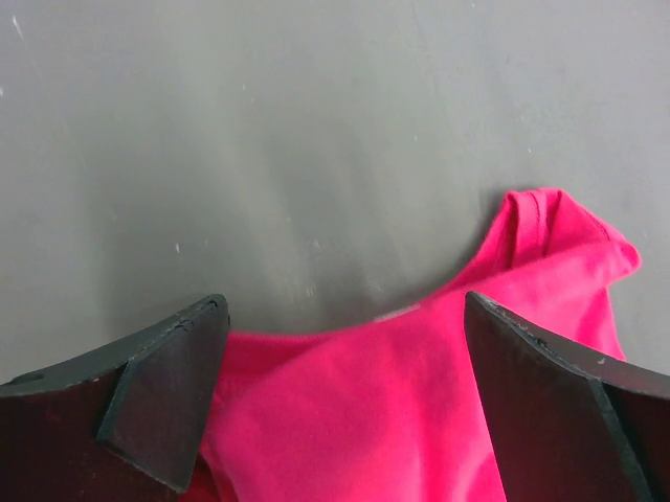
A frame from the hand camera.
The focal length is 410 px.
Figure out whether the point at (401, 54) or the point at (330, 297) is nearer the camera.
The point at (330, 297)
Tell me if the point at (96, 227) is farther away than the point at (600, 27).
Nope
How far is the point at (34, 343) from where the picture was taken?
4.9 inches
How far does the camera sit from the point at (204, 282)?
5.9 inches
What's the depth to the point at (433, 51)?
8.2 inches
